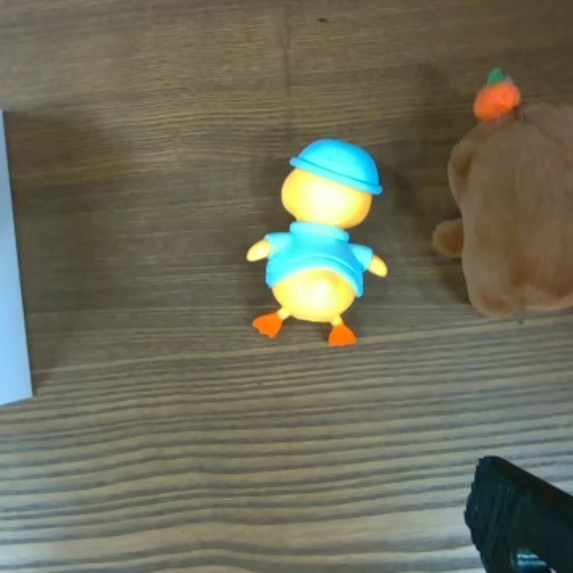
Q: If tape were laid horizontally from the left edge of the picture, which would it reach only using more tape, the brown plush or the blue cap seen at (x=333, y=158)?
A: the brown plush
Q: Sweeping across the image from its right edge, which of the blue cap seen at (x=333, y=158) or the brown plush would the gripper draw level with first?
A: the brown plush
